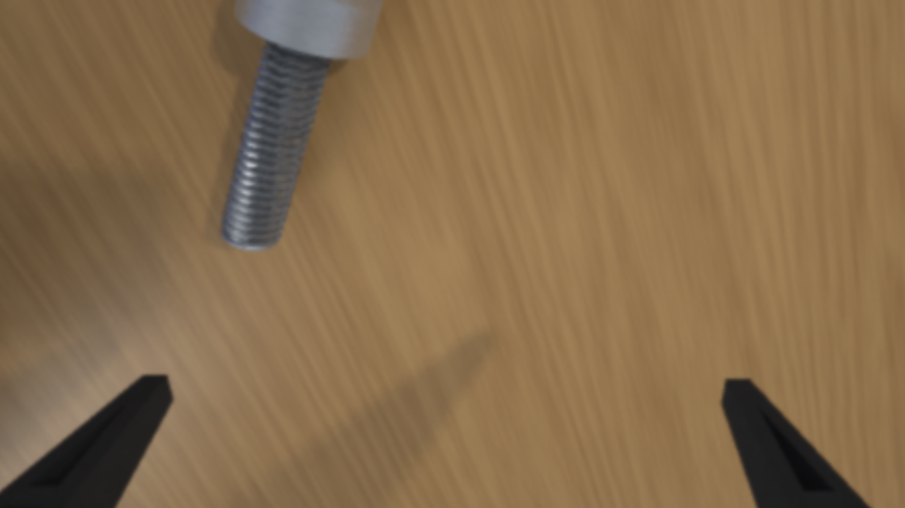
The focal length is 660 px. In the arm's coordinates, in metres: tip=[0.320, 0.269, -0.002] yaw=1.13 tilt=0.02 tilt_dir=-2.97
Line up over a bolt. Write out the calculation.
Bolt: at (288, 79)
Spot straight below the gripper: (471, 204)
Error right in the image ≈ -0.040 m
Error up in the image ≈ 0.043 m
Image right, in the arm's axes = (cos(yaw), sin(yaw)) = (cos(1.13), sin(1.13)) = (0.427, 0.904)
Image up, in the arm's axes = (-sin(yaw), cos(yaw)) = (-0.904, 0.427)
Move = error right × image right + error up × image up = -0.040 × (0.427, 0.904) + 0.043 × (-0.904, 0.427) = (-0.056, -0.018) m
Goal = tip + move = (0.320, 0.269) + (-0.056, -0.018) = (0.264, 0.251) m
Distance to move = √((-0.056)² + (-0.018)²) = 0.059 m
Lined up before moving (within 0.02 m)? 0.059 ≥ 0.02, so no
